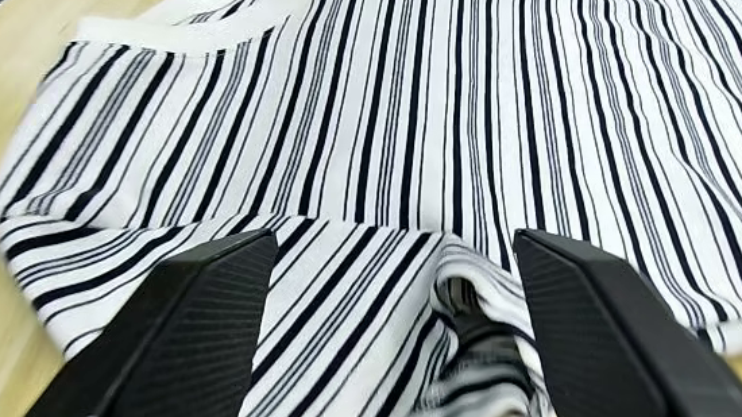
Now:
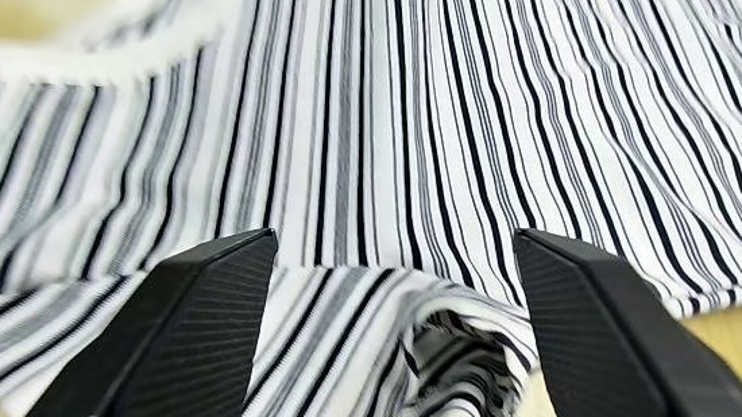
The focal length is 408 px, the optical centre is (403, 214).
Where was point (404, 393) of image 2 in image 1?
moved
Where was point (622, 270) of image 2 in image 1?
on the gripper
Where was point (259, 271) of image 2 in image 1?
on the gripper
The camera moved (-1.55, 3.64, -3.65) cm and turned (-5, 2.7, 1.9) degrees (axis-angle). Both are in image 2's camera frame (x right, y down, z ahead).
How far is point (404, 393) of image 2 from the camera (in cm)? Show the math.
Same point in image 1: it moved, so can't triangulate
Depth by eye: about 12.5 cm
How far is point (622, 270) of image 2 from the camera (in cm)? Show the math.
Same point in image 1: it moves with the camera, so can't triangulate
Depth by eye: about 6.8 cm
